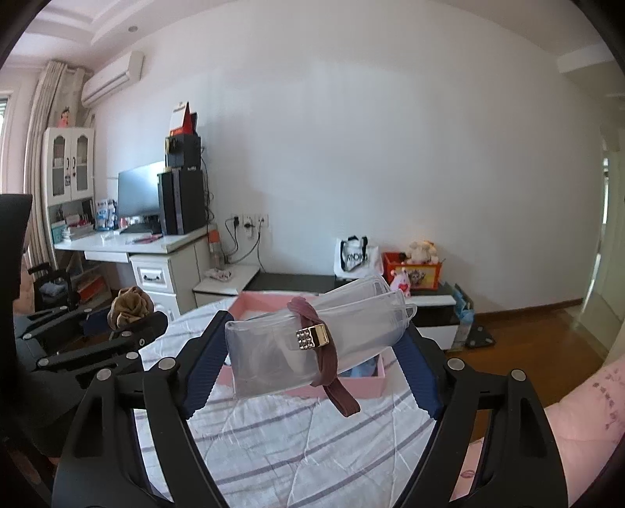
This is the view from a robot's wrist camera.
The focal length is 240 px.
- From this vantage point, how far off is the gold clasp at (313,336)? I need it in centimetres.
- About 9.3 cm.
- How big is the gold clasp at (313,336) along its longest side? I need it in centimetres.
- About 1.4 cm.
